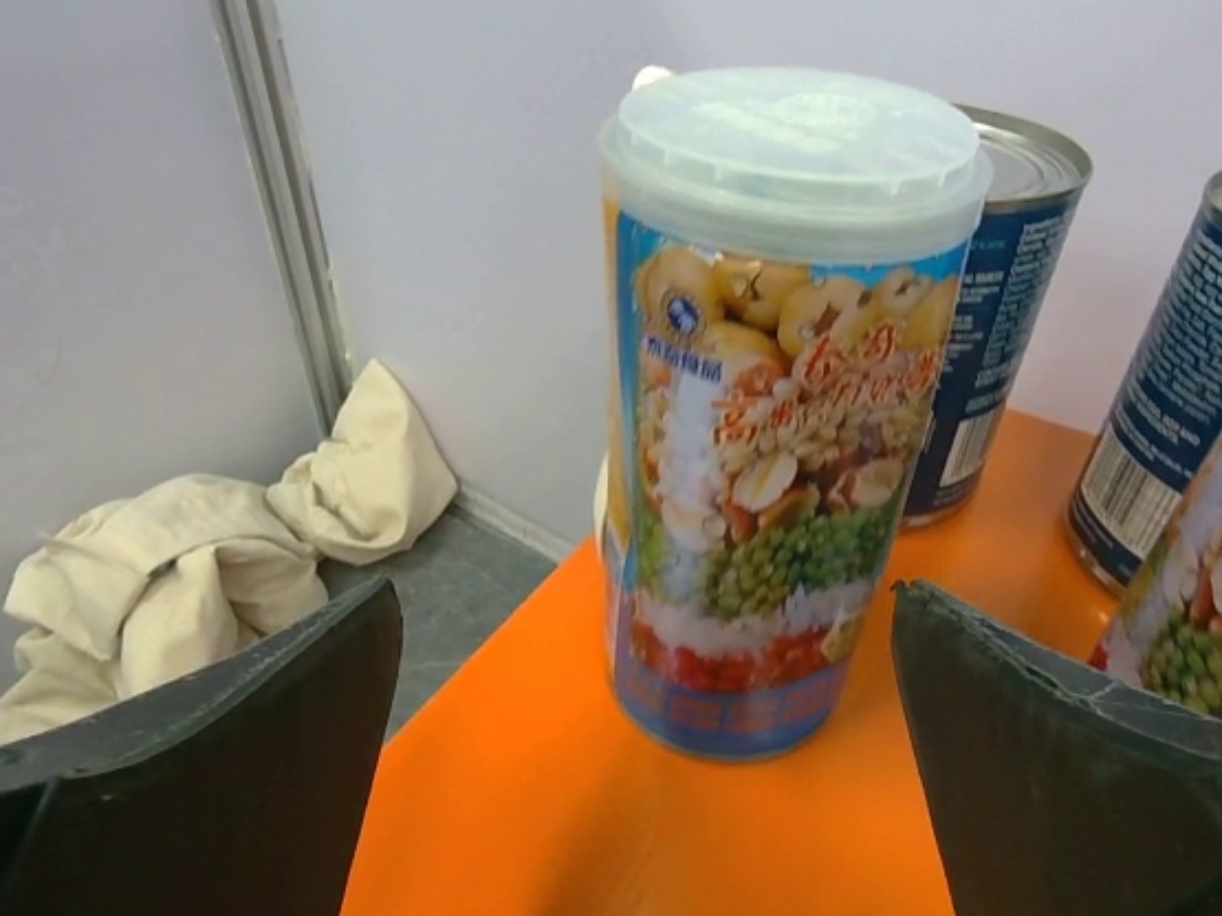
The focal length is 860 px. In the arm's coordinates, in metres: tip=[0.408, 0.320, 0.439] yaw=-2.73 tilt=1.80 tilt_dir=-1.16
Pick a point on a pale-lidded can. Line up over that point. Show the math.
Pale-lidded can: at (793, 210)
Spot straight below the gripper: (633, 843)
Offset right in the image ≈ 0.019 m
Offset up in the image ≈ 0.017 m
Image right, in the arm's axes = (cos(yaw), sin(yaw)) = (cos(-2.73), sin(-2.73)) = (-0.916, -0.400)
Image up, in the arm's axes = (-sin(yaw), cos(yaw)) = (0.400, -0.916)
Move = offset right × image right + offset up × image up = 0.019 × (-0.916, -0.400) + 0.017 × (0.400, -0.916) = (-0.011, -0.023) m
New position = tip + move = (0.408, 0.320) + (-0.011, -0.023) = (0.397, 0.297) m
Distance to move = √((-0.011)² + (-0.023)²) = 0.025 m
Lined up before moving (within 0.02 m)? 0.025 ≥ 0.02, so no
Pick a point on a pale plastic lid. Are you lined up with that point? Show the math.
Pale plastic lid: at (817, 166)
Spot straight below the gripper: (633, 843)
Offset right in the image ≈ 0.024 m
Offset up in the image ≈ 0.022 m
Image right, in the arm's axes = (cos(yaw), sin(yaw)) = (cos(-2.73), sin(-2.73)) = (-0.916, -0.400)
Image up, in the arm's axes = (-sin(yaw), cos(yaw)) = (0.400, -0.916)
Move = offset right × image right + offset up × image up = 0.024 × (-0.916, -0.400) + 0.022 × (0.400, -0.916) = (-0.013, -0.030) m
New position = tip + move = (0.408, 0.320) + (-0.013, -0.030) = (0.395, 0.290) m
Distance to move = √((-0.013)² + (-0.030)²) = 0.033 m
Lined up (within 0.02 m)? 0.033 ≥ 0.02, so no
